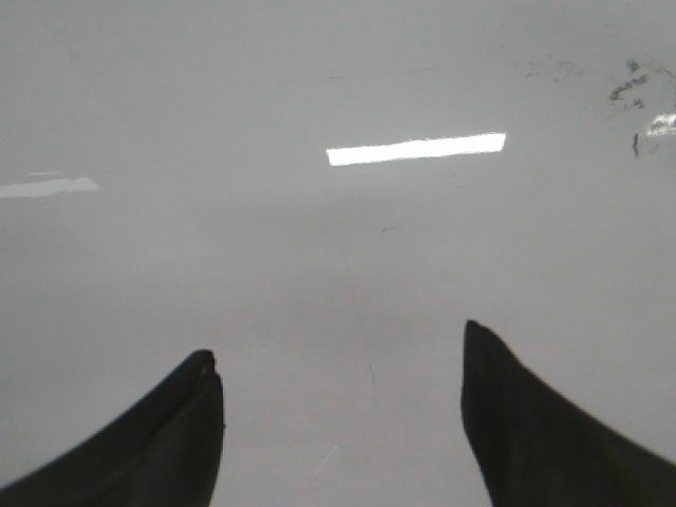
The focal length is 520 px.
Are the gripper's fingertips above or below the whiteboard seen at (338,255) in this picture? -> below
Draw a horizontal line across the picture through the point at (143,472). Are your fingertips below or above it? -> above
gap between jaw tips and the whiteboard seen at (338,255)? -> 23.6 centimetres
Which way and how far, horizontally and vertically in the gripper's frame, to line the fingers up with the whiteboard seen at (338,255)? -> 0.2 centimetres to the left, 6.1 centimetres down
